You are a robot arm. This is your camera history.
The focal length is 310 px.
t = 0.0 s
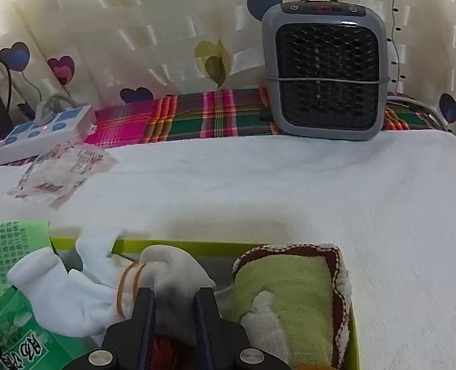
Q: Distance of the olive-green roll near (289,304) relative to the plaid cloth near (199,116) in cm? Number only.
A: 30.2
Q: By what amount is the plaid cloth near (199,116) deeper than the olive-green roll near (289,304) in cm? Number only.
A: 26.9
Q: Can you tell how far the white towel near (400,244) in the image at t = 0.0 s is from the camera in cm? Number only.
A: 18.0
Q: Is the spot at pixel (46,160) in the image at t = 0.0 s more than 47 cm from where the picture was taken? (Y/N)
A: N
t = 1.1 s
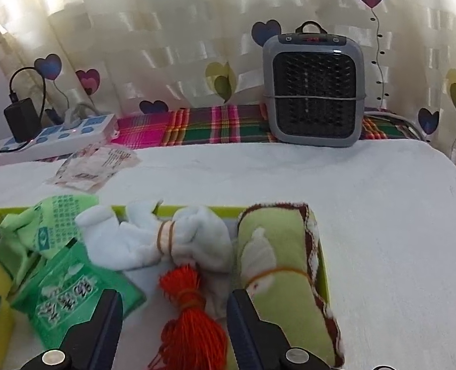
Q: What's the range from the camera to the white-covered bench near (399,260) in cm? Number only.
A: 20.7
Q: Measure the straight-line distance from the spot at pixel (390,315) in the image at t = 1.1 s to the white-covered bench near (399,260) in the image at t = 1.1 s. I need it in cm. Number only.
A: 5.1
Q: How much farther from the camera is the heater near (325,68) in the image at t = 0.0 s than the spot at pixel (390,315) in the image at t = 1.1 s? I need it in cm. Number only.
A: 8.3
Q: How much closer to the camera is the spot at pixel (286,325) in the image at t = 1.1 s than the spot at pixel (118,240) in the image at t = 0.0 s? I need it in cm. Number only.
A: 2.5
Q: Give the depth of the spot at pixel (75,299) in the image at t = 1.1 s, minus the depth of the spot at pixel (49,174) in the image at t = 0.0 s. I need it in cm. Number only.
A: -8.0
